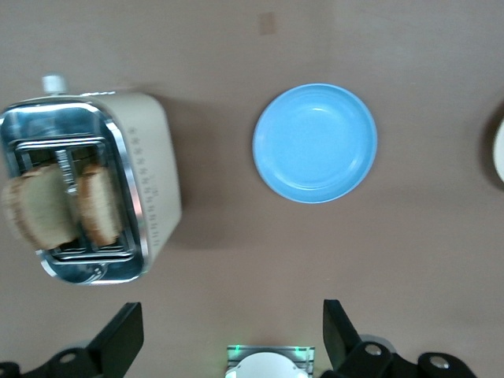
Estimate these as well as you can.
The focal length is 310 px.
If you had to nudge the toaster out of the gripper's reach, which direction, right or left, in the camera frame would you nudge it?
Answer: left
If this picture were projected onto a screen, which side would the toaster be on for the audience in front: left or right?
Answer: left
